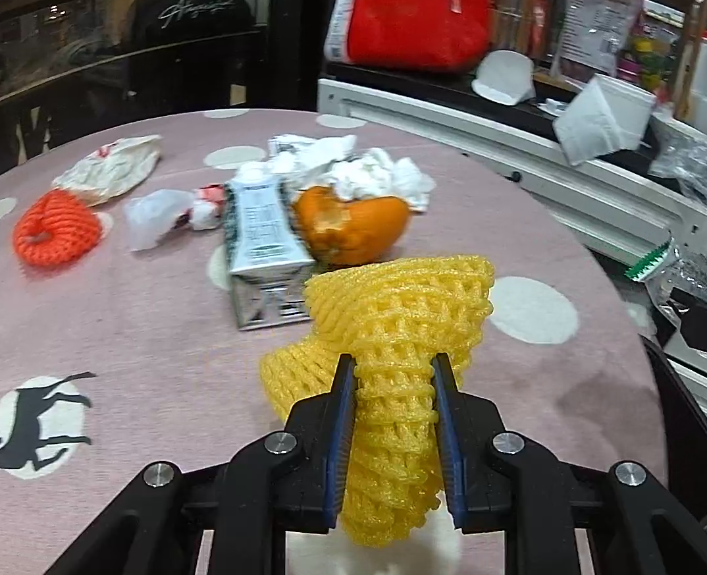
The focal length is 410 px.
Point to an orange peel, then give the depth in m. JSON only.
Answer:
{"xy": [354, 228], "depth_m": 0.252}

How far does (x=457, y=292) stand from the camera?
125 millimetres

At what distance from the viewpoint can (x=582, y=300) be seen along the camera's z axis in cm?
26.7

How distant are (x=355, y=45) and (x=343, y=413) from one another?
2.507ft

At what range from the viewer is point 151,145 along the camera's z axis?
39.6 centimetres

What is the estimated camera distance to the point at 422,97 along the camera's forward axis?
0.65 meters

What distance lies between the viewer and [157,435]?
175 millimetres

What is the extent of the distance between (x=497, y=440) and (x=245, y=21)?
1452 millimetres

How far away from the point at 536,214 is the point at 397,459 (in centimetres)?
33.2

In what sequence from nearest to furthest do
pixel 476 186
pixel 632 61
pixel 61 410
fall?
pixel 61 410 < pixel 476 186 < pixel 632 61

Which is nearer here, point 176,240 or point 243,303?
point 243,303

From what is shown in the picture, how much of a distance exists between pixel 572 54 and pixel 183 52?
1.09 metres

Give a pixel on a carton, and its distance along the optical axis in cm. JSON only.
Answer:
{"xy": [263, 244], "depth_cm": 21.9}

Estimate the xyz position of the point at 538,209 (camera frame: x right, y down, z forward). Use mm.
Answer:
(186, -79, 373)

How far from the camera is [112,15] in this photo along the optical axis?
85.0 centimetres

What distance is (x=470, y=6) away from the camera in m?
0.61

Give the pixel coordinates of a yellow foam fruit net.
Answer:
(403, 316)

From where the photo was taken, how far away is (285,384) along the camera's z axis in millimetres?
138

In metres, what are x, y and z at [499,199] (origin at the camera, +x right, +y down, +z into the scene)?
(0.146, -0.089, 0.382)

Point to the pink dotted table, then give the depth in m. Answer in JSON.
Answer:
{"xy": [64, 330], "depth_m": 0.219}

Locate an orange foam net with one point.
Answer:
(56,230)

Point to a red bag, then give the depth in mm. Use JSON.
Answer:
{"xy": [417, 13], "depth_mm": 590}

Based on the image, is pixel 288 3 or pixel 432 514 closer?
pixel 432 514
